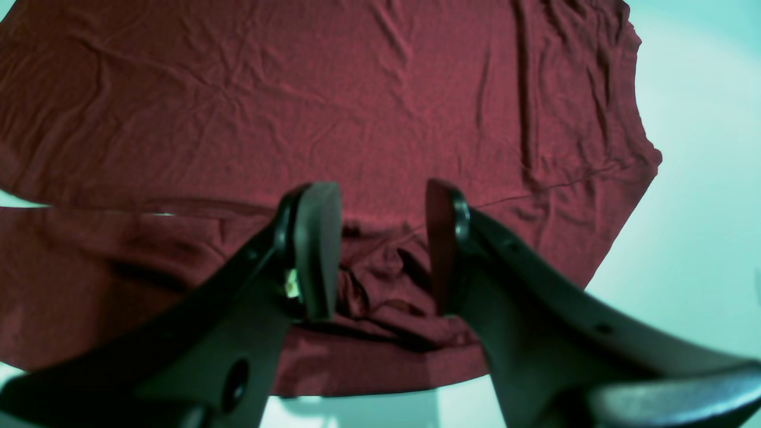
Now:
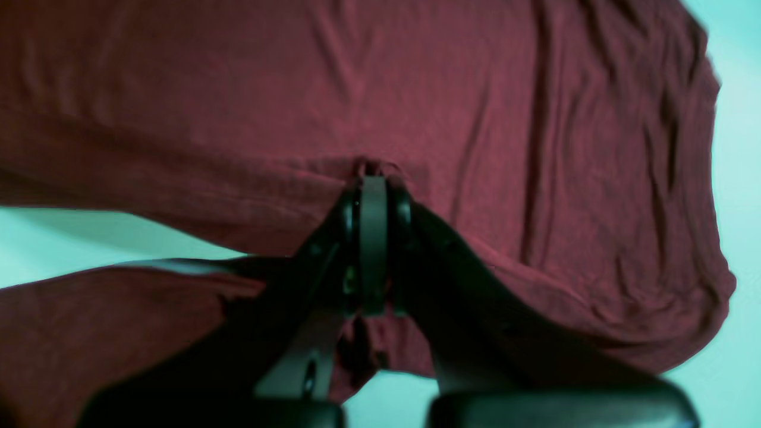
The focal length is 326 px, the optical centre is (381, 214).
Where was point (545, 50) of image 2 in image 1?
[521, 27]
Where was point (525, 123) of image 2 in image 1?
[514, 68]
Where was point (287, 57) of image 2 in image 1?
[365, 36]
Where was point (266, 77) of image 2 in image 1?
[354, 47]
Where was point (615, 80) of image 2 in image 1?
[566, 42]
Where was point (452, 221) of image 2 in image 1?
[476, 125]
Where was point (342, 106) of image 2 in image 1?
[402, 62]
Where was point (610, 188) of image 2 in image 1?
[570, 103]
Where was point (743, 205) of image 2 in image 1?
[656, 113]
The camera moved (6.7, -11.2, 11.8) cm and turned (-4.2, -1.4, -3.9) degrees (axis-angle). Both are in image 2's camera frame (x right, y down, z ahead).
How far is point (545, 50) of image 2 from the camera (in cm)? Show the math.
In image 1: (521, 27)
Lens distortion: small
With the camera's turn undone = (521, 27) rotated by (4.2, 1.4, 3.9) degrees = (551, 2)
Parallax in y = 2 − 50 = -48 px
Pixels from centre = 2 − 214 = -212 px
Depth = (focal length × move down − pixels from centre × move ahead) ÷ parallax = (326 × (-11.2) − (-212) × 11.8) ÷ (-48) = (-3651.2 − (-2501.6)) ÷ (-48) = -1149.6 ÷ (-48) = 23.9 cm
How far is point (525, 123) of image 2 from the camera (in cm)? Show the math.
In image 1: (514, 68)
Lens distortion: small
With the camera's turn undone = (514, 68) rotated by (4.2, 1.4, 3.9) degrees = (539, 47)
Parallax in y = 47 − 123 = -76 px
Pixels from centre = 47 − 214 = -167 px
Depth = (focal length × move down − pixels from centre × move ahead) ÷ parallax = (326 × (-11.2) − (-167) × 11.8) ÷ (-76) = (-3651.2 − (-1970.6)) ÷ (-76) = -1680.6 ÷ (-76) = 22.1 cm
